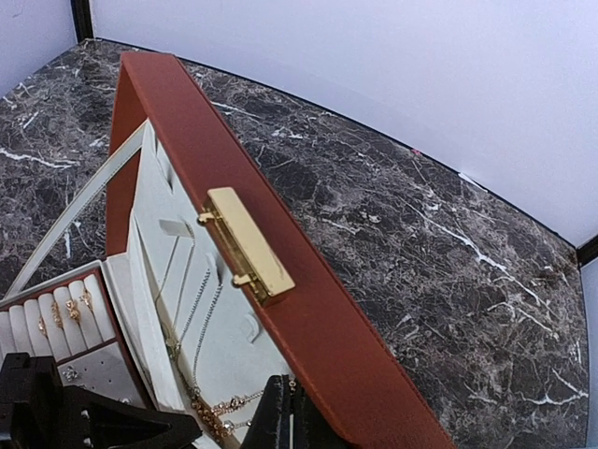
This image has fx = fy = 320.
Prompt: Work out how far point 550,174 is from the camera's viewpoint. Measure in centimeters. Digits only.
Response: 42.6

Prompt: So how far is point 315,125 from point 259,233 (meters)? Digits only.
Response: 0.404

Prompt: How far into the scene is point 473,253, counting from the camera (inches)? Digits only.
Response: 15.4

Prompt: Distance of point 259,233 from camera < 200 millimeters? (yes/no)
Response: yes

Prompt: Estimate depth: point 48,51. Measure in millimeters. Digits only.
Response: 469

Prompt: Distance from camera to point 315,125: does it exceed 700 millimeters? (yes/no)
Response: no

